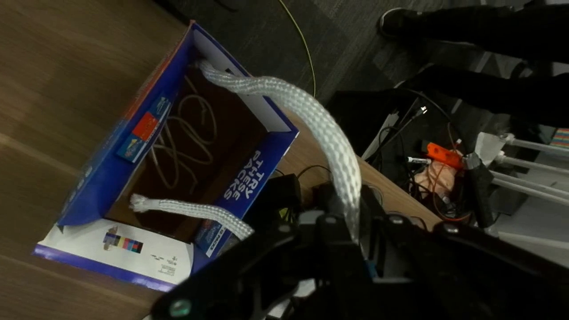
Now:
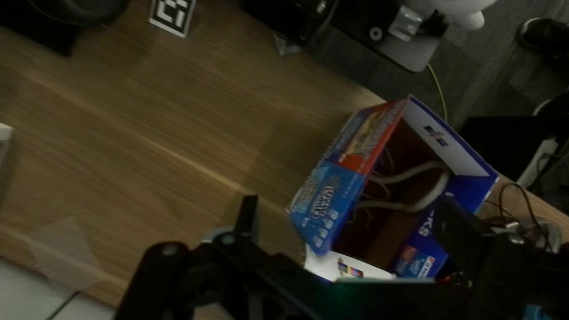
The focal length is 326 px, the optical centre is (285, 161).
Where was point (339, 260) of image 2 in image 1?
[111, 231]
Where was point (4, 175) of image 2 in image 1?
out of view
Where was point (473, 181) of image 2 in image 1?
[277, 136]
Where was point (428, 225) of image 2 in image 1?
[233, 186]
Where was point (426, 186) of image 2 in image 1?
[247, 145]
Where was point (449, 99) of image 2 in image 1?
[319, 71]
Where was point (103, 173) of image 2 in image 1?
out of view
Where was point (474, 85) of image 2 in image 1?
[342, 59]
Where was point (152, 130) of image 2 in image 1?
out of view
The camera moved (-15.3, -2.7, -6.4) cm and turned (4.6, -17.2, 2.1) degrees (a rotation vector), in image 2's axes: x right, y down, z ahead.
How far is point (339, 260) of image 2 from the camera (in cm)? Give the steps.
In image 1: (111, 231)
Lens distortion: small
Without the rotation = (111, 231) rotated by (-4.6, 17.2, -2.1) degrees = (223, 255)
Parallax in x = 223 - 339 = -116 px
Pixels from centre = 223 - 285 = -62 px
Depth = (focal length * move right - pixels from centre * move ahead) / parallax = (326 * (-15.3) - (-62) * (-6.4)) / (-116) = (-4987.8 - 396.8) / (-116) = -5384.6 / (-116) = 46.4 cm
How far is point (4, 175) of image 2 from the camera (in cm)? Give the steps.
In image 1: out of view, so can't triangulate
Depth by eye ≈ 58.6 cm
